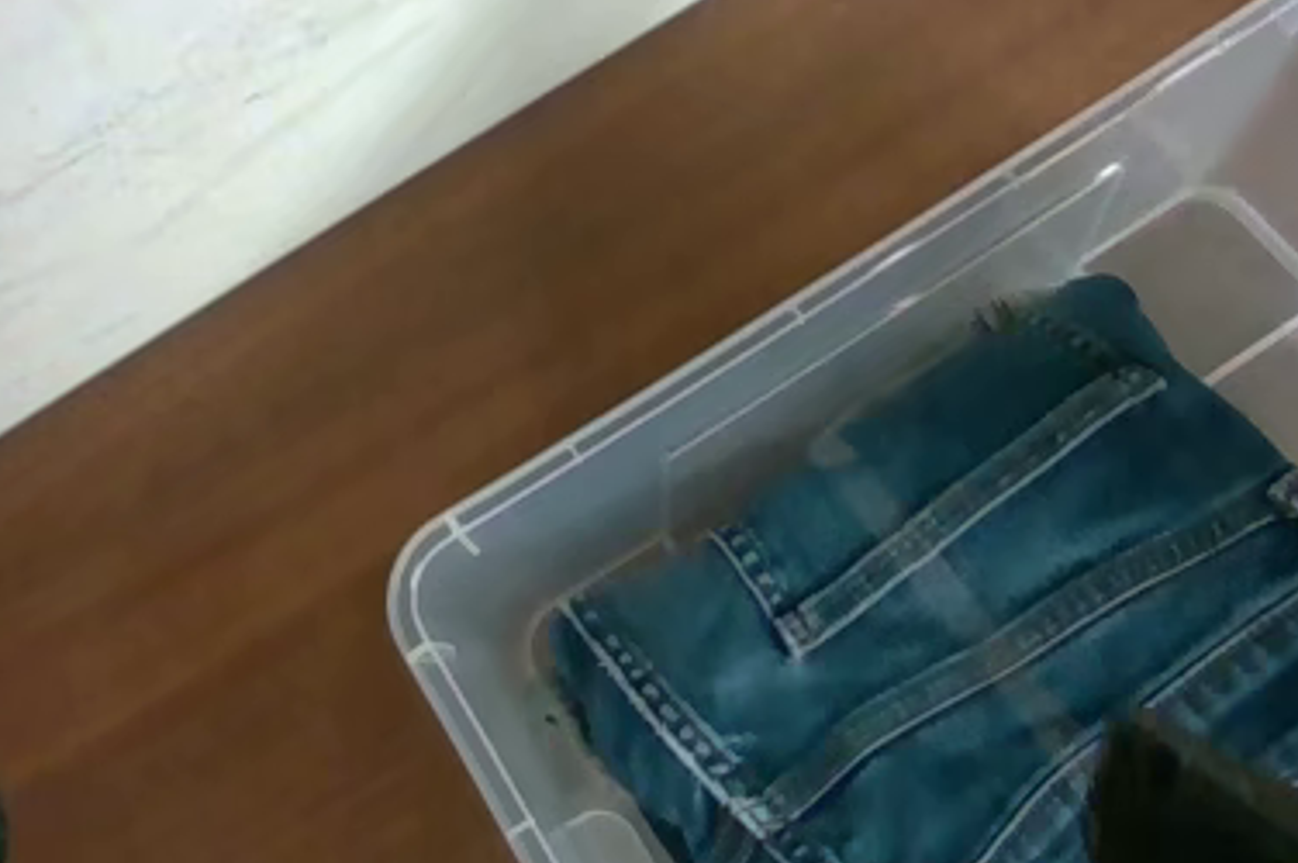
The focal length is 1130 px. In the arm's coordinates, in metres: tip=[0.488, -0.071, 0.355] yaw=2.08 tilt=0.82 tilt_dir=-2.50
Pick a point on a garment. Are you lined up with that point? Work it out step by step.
Garment: pixel (1044, 554)
Spot straight below the gripper: (668, 791)
Gap right in the picture ≈ 0.117 m
Gap up in the picture ≈ 0.069 m
Picture right, in the arm's axes = (cos(yaw), sin(yaw)) = (cos(2.08), sin(2.08)) = (-0.487, 0.873)
Picture up, in the arm's axes = (-sin(yaw), cos(yaw)) = (-0.873, -0.487)
Move = gap right * picture right + gap up * picture up = 0.117 * (-0.487, 0.873) + 0.069 * (-0.873, -0.487) = (-0.117, 0.069) m
Goal = tip + move = (0.488, -0.071) + (-0.117, 0.069) = (0.371, -0.002) m
Distance to move = sqrt((-0.117)^2 + 0.069^2) = 0.136 m
Lined up (within 0.02 m)? 0.136 >= 0.02, so no
